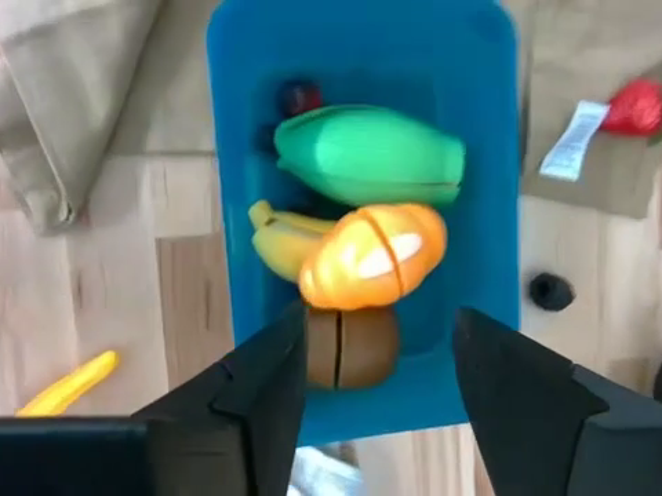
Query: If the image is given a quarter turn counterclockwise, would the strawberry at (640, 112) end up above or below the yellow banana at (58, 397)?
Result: Above.
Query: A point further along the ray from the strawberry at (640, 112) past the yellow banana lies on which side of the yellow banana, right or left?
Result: Left.
